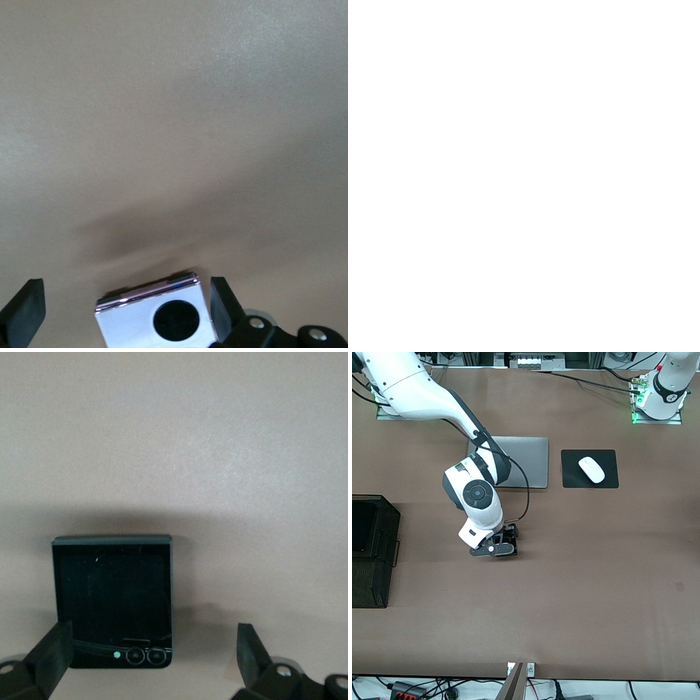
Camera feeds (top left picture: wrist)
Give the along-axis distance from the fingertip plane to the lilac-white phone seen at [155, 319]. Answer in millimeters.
23
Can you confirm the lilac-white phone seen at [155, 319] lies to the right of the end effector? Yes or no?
Yes
